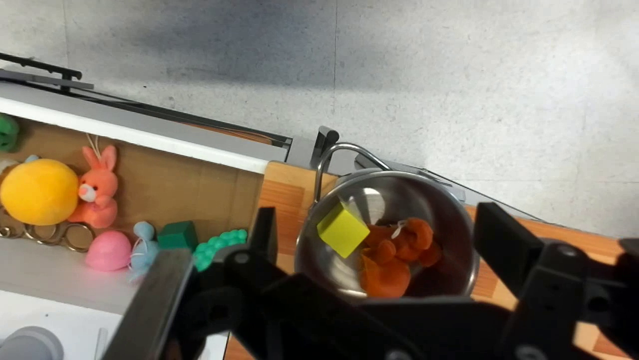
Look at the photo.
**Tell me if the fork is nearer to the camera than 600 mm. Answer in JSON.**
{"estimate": null}

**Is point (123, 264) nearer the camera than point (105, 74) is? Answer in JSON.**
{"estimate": true}

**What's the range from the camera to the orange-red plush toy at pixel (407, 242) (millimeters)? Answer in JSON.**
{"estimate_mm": 290}

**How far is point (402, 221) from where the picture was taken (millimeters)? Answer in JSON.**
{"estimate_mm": 302}

